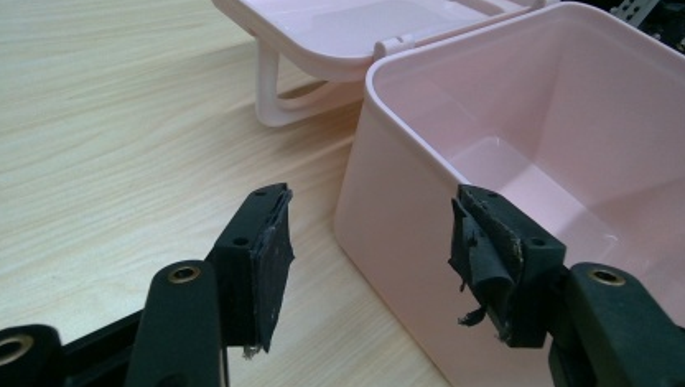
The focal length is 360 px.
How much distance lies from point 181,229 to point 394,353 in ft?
0.51

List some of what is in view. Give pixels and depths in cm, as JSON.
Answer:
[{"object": "pink box", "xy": [522, 135], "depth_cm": 32.4}]

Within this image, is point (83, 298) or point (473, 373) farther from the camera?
point (83, 298)

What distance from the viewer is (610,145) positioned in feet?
0.89

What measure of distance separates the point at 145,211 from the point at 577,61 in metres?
0.33

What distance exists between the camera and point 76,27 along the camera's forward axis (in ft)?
1.10

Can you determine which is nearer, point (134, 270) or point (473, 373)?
point (473, 373)

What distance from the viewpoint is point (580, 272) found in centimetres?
6.7

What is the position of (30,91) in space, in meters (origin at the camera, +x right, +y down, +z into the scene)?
(-0.248, -0.081, 0.280)

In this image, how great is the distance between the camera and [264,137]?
29.4 cm

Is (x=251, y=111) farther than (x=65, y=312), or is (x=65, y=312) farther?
(x=251, y=111)

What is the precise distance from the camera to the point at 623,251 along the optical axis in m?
0.28

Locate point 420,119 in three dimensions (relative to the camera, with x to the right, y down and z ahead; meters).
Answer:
(0.052, -0.049, 0.237)

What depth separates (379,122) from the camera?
152 mm

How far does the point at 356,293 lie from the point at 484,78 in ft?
0.57

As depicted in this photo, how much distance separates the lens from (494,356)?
0.16m

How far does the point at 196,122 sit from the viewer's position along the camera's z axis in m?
0.29

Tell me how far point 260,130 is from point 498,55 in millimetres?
186
